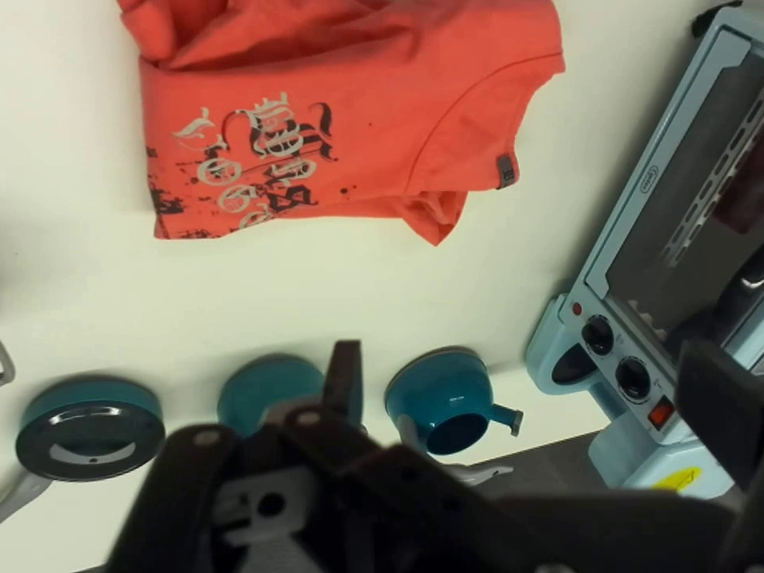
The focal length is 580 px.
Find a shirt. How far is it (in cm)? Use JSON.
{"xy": [369, 119], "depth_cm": 37.1}
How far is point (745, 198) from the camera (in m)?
0.479
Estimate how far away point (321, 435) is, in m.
0.110
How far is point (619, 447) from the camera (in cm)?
56.1
